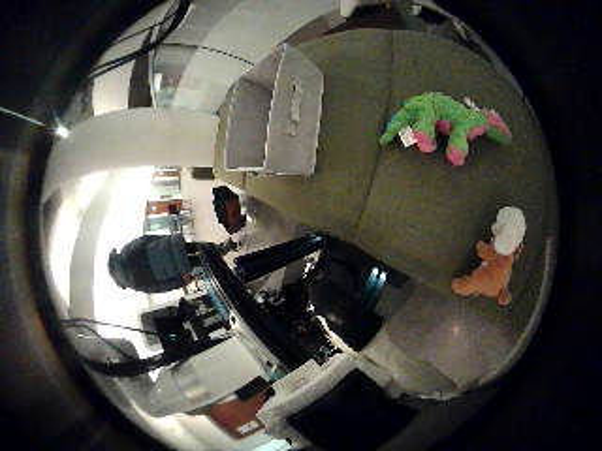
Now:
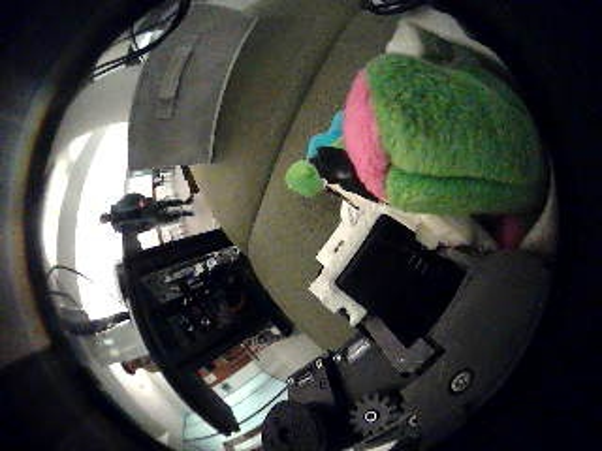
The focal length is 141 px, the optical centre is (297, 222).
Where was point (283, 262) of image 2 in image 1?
[397, 214]
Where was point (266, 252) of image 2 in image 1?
[381, 216]
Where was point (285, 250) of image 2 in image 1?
[397, 205]
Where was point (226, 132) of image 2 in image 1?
[327, 151]
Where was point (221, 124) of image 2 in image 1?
[317, 147]
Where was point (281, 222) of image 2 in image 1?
[392, 189]
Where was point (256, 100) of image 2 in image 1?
[354, 130]
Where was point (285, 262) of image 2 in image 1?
[399, 213]
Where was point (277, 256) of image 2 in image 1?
[392, 213]
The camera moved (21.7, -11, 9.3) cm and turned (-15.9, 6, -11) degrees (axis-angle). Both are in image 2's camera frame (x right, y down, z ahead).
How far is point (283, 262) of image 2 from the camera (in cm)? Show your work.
In image 1: (397, 214)
Lens distortion: too large to triangulate
Depth by eye ≈ 19.1 cm
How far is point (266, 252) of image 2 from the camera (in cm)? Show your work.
In image 1: (381, 216)
Lens distortion: too large to triangulate
Depth by eye ≈ 21.3 cm
